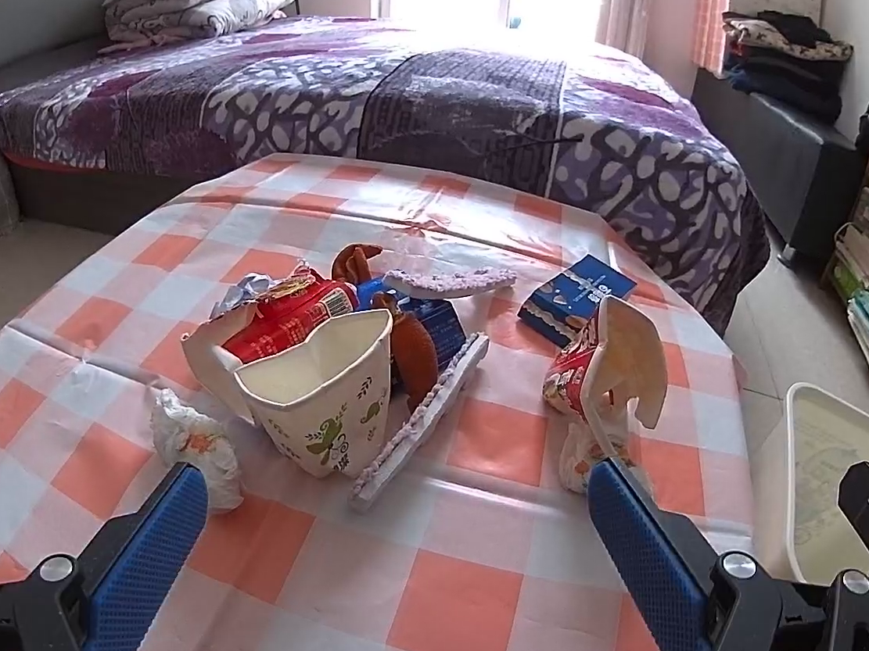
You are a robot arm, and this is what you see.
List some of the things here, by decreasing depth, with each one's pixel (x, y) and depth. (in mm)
blue cardboard box: [558, 309]; 352 mm
red snack wrapper: [296, 305]; 272 mm
red snack wrapper: [563, 384]; 266 mm
crumpled white tissue: [581, 448]; 251 mm
crumpled white tissue: [180, 433]; 245 mm

